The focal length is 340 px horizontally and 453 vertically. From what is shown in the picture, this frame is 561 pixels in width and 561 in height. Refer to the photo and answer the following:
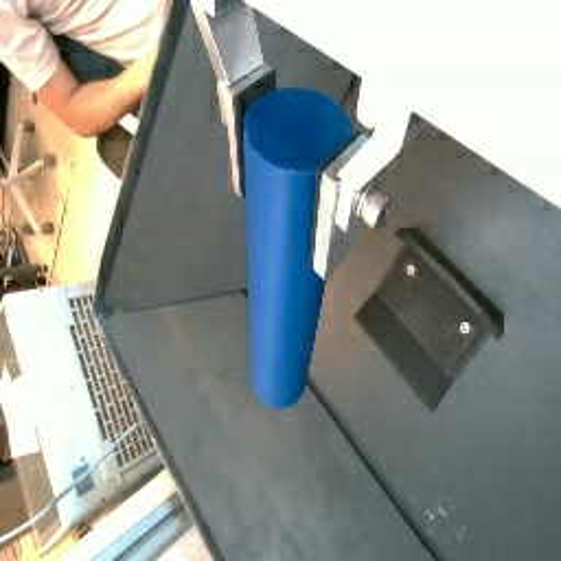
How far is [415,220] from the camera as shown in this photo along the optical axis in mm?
409

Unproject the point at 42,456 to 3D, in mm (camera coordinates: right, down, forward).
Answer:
(-648, 371, 948)

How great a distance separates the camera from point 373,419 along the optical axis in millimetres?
461

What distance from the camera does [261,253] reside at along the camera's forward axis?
14.2cm

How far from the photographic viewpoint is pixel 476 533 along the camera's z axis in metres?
0.399

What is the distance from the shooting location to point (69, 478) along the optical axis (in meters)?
0.799

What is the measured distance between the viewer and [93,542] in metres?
0.453

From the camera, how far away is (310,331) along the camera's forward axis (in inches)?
6.99

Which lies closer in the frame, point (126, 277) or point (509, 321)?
point (509, 321)

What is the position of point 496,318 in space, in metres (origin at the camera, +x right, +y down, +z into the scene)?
(0.217, 0.028, 0.331)

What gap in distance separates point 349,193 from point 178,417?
0.460m

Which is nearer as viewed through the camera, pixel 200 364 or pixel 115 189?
pixel 200 364

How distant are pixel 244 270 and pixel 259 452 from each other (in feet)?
0.673

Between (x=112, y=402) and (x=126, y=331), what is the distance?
0.467 m

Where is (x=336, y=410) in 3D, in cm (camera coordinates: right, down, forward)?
(8.9, 14.1, 49.1)

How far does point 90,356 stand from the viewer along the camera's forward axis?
0.954 metres

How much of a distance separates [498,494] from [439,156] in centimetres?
29.5

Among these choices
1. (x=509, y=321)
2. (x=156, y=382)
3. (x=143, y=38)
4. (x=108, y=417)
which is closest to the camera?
(x=509, y=321)

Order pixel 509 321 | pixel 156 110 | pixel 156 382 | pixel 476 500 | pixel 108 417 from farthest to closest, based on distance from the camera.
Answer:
pixel 108 417
pixel 156 382
pixel 156 110
pixel 476 500
pixel 509 321

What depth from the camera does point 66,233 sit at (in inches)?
94.77

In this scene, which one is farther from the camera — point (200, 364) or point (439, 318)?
point (200, 364)

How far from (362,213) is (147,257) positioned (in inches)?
18.80

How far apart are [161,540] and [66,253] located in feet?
7.905
